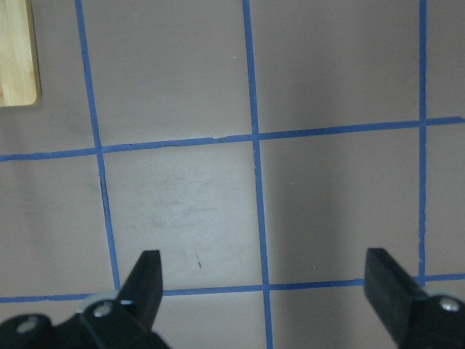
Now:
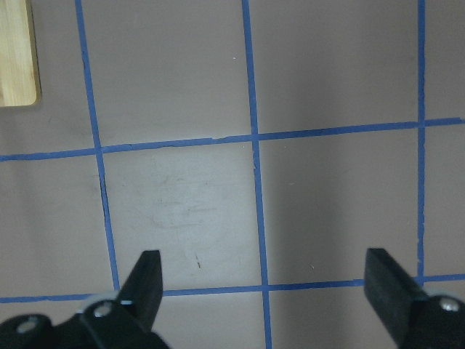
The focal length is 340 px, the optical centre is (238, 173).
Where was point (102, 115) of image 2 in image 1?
[103, 114]
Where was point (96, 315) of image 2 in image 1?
on the gripper
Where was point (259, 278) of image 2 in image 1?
[259, 278]
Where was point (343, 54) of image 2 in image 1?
[344, 53]
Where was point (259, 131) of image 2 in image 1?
[260, 131]
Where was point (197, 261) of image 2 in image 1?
[198, 261]
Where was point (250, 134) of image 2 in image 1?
[250, 134]
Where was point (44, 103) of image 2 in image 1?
[44, 103]
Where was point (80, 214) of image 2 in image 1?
[80, 214]
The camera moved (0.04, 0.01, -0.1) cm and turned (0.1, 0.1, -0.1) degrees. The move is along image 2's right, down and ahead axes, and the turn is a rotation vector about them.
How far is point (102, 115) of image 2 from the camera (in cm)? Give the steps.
Same point in image 1: (103, 114)
Lens distortion: small
Without the rotation = (103, 114) rotated by (-0.1, -0.1, 0.1) degrees = (102, 114)
Shift in y = 114 - 115 = -1 px, too small to triangulate
Estimated depth ≈ 50.2 cm
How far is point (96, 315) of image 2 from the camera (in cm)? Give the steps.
Same point in image 1: it moves with the camera, so can't triangulate
Estimated depth ≈ 9.6 cm
